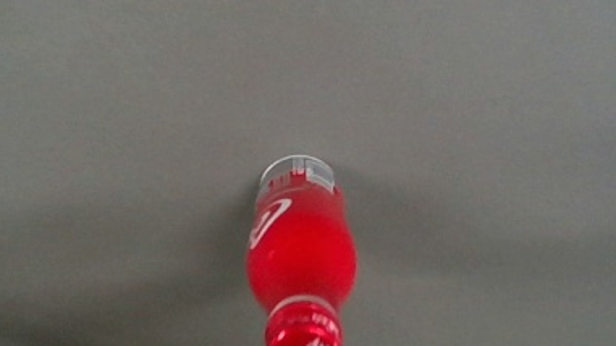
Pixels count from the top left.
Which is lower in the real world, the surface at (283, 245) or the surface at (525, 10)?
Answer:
the surface at (525, 10)
